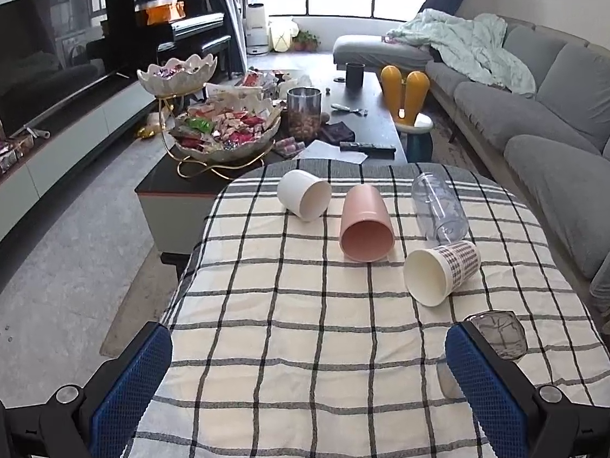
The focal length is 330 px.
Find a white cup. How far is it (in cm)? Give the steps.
Location: (301, 191)
Edge pixels: (279, 184), (327, 206)
Size in pixels = √((327 - 279)² + (206 - 184)²) = 53 px
Real size ≈ 8.6 cm
Depth = focal length · real size / size in pixels = 330 · 8.6 / 53 = 53.5 cm
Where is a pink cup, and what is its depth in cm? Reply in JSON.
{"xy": [364, 225], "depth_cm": 46.1}
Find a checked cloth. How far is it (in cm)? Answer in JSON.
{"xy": [299, 430], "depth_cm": 28.3}
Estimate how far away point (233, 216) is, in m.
0.540
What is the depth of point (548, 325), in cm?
36.0
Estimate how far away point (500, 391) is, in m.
0.068
